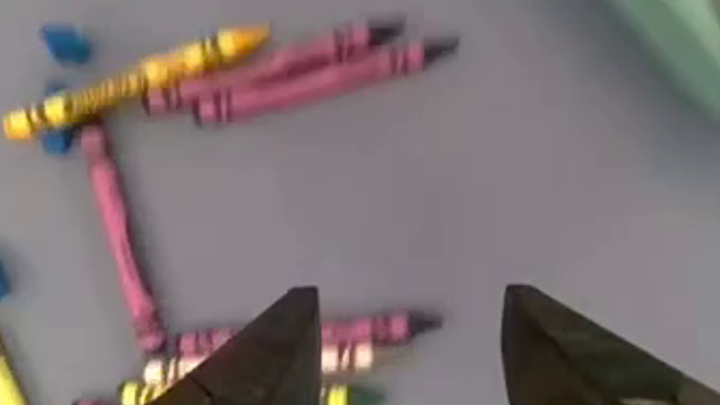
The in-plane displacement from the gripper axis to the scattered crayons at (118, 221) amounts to 9.1 cm left and 3.7 cm down.
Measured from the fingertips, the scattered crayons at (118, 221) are 16.0 cm away.
